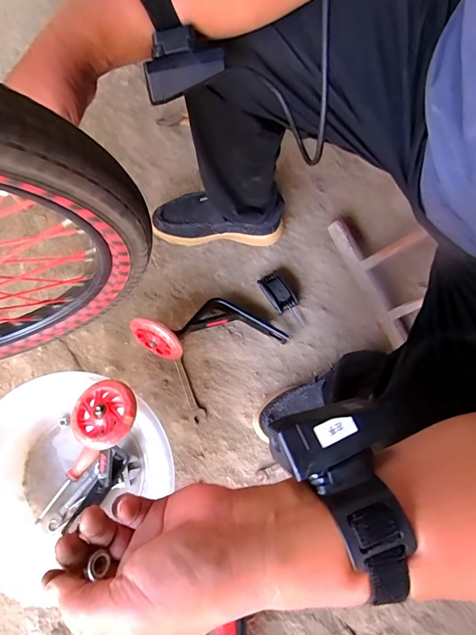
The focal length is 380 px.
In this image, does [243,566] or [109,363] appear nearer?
[243,566]

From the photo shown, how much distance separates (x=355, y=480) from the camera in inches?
9.06

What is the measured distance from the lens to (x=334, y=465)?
22.7 centimetres

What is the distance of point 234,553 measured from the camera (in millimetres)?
201

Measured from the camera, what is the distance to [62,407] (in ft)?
2.24

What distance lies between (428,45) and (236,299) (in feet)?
1.60

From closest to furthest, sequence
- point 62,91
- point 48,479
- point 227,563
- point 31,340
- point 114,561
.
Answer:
point 227,563
point 114,561
point 62,91
point 31,340
point 48,479

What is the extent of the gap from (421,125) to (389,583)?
394 millimetres

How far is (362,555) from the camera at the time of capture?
0.20 m

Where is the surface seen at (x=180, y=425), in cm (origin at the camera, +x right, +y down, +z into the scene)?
(-11.5, 21.1, 72.1)

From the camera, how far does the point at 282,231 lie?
0.82m

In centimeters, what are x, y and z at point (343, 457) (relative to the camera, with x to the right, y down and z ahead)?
(6.0, 8.3, 23.0)

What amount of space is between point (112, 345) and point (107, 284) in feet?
1.06

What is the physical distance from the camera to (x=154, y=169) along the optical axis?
0.85 metres

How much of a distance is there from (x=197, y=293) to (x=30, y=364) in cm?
36.4

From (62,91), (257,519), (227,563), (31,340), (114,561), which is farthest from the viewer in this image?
(31,340)

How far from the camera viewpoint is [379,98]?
1.312ft

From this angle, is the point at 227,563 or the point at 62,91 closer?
the point at 227,563

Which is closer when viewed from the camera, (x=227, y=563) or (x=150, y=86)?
(x=227, y=563)

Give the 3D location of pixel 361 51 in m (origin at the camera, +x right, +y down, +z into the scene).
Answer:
(0.108, -0.238, 0.375)

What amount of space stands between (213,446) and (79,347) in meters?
0.33

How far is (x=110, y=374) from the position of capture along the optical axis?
73.5 centimetres

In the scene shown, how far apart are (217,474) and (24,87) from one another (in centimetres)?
63.6
